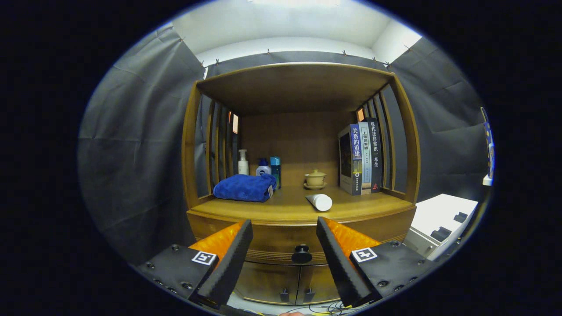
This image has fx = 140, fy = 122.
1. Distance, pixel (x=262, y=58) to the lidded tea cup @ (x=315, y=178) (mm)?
1111 mm
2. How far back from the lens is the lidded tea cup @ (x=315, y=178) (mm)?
649 mm
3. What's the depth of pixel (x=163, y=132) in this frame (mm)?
627 mm
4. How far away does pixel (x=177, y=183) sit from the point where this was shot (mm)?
731 mm
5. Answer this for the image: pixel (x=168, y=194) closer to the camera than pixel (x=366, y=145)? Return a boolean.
False
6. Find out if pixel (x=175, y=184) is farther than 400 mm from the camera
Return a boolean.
True
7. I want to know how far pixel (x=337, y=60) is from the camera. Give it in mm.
764 mm
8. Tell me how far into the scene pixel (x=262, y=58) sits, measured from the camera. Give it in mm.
837 mm
